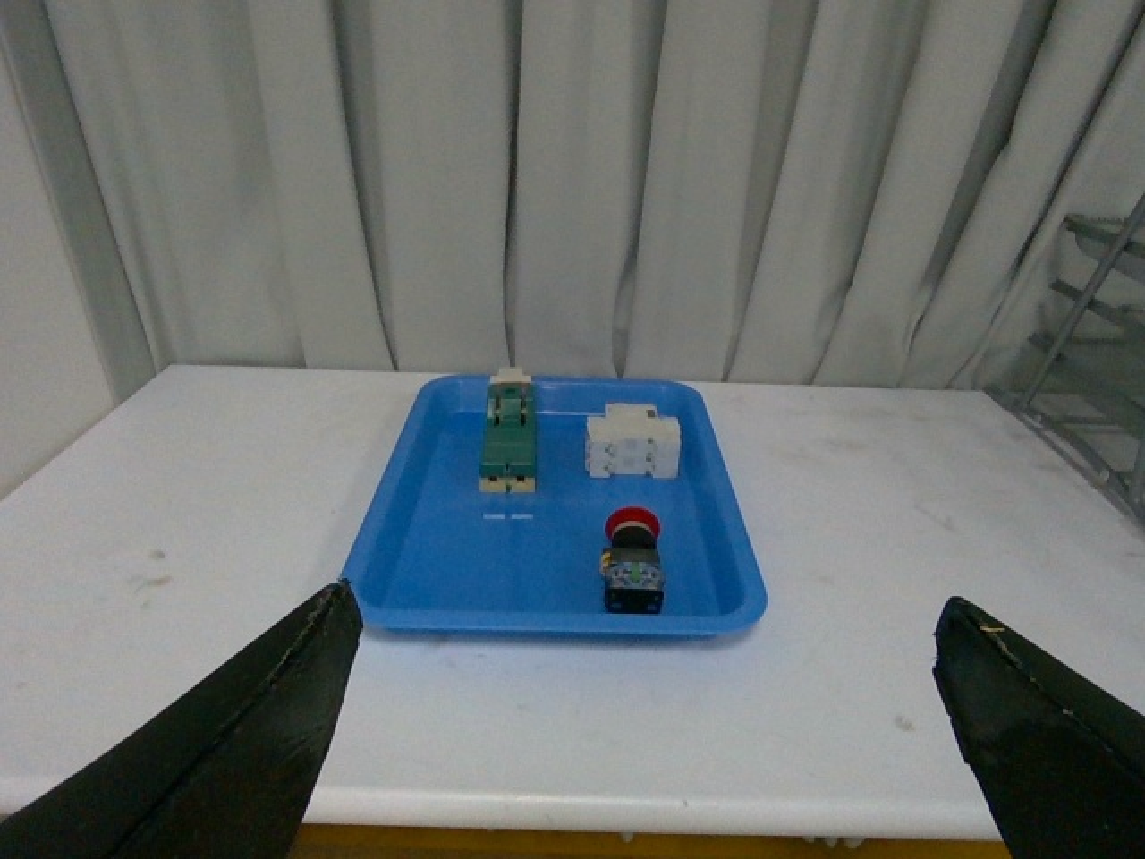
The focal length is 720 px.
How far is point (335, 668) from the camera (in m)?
0.093
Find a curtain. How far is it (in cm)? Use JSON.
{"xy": [591, 178], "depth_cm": 62.3}
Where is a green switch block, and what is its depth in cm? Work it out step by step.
Position in the image: (508, 432)
Opposite edges: (485, 431), (535, 431)
Span in pixels = 535 - 485 = 50 px
Actual span ≈ 4.1 cm
Distance from the camera = focal length × actual span / span in pixels = 720 × 4.1 / 50 = 59.0 cm
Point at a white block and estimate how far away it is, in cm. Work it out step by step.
Position in the image: (632, 439)
Opposite edges: (587, 439), (680, 442)
Span in pixels = √((680 - 587)² + (442 - 439)²) = 93 px
Actual span ≈ 7.5 cm
Distance from the camera = focal length × actual span / span in pixels = 720 × 7.5 / 93 = 58.1 cm
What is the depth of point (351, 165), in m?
0.621
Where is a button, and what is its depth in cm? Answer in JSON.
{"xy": [630, 557], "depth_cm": 45.5}
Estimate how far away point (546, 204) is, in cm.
63.6
